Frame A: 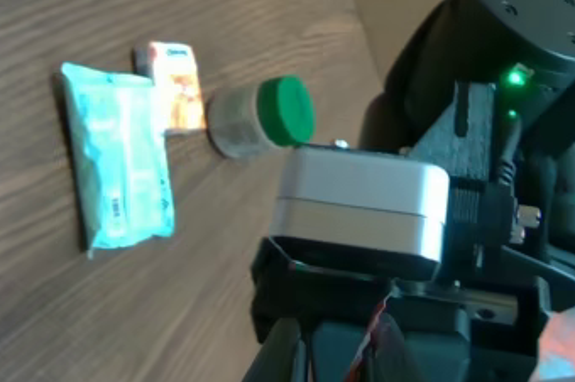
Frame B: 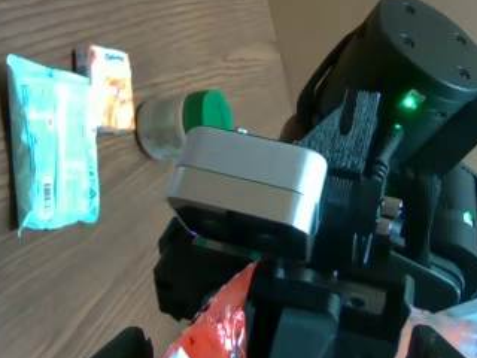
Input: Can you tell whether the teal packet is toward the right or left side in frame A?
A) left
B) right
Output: A
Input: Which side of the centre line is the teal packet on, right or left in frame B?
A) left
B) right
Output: A
